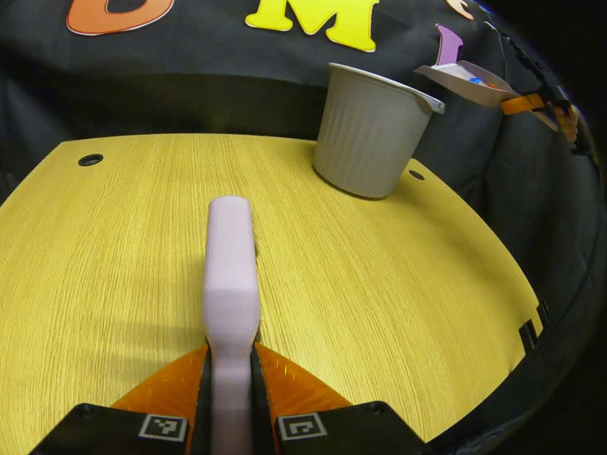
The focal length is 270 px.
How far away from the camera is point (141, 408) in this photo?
0.063 m

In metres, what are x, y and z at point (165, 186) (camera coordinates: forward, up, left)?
(0.353, 0.076, 0.207)

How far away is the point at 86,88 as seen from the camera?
0.399 metres

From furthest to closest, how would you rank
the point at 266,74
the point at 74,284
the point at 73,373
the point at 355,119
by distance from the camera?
the point at 266,74 > the point at 355,119 > the point at 74,284 > the point at 73,373

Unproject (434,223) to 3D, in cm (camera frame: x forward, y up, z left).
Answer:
(49.5, 1.3, -27.6)

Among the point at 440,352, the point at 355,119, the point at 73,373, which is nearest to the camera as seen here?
the point at 73,373

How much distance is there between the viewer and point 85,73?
1.210ft

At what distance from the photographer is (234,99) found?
0.564 m

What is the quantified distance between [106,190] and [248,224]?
300 mm

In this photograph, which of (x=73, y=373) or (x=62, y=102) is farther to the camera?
(x=62, y=102)

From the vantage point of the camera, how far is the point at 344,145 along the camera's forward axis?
1.403ft

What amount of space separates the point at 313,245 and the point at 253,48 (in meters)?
0.542

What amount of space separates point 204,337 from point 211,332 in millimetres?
92

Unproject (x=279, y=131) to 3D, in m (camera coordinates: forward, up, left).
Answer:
(0.654, 0.293, 0.052)

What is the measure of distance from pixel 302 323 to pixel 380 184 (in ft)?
1.073

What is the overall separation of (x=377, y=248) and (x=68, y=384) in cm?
41.0

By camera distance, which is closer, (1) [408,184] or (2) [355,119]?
(2) [355,119]

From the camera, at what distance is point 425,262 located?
38.1cm

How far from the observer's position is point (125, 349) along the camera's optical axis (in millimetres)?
157

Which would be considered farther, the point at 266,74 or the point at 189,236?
the point at 266,74

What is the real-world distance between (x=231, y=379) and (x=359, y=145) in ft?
1.349

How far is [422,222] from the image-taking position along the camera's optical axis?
0.481 metres

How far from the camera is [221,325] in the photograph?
0.124 metres
